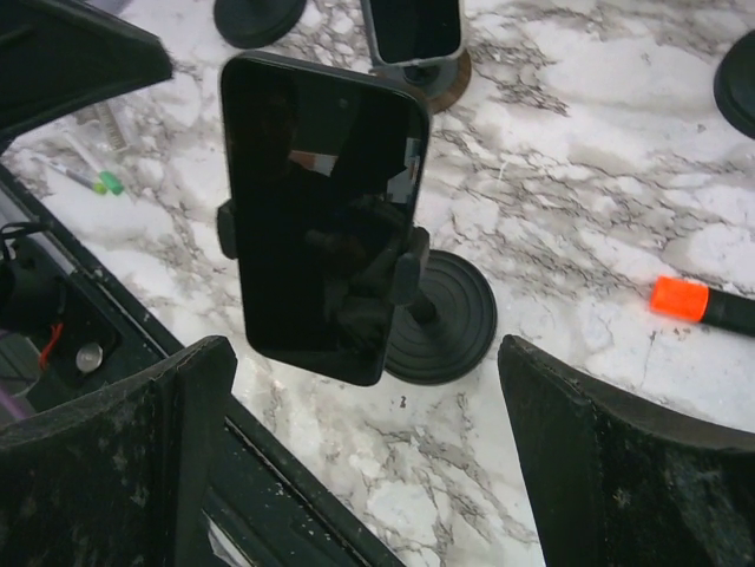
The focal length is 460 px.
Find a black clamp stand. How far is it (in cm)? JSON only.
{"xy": [250, 24], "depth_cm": 50.5}
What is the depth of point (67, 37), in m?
0.133
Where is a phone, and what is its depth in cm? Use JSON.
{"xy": [326, 142], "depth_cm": 15.2}
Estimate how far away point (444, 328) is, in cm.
36.6
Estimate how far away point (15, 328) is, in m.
0.444
